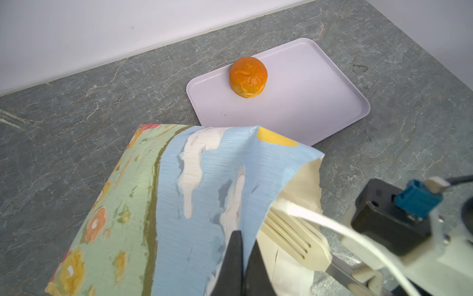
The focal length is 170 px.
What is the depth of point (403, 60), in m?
0.473
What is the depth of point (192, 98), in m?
0.401
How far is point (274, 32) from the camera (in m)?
0.500
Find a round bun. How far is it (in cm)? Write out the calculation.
Pixel: (248, 73)
Endpoints: (248, 57), (248, 97)
Span in pixels = 97 − 57 = 40 px
Real span ≈ 8.8 cm
Distance = focal length × real span / span in pixels = 170 × 8.8 / 40 = 37.4 cm
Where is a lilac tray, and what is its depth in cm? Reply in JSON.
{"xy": [309, 102], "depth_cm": 40.4}
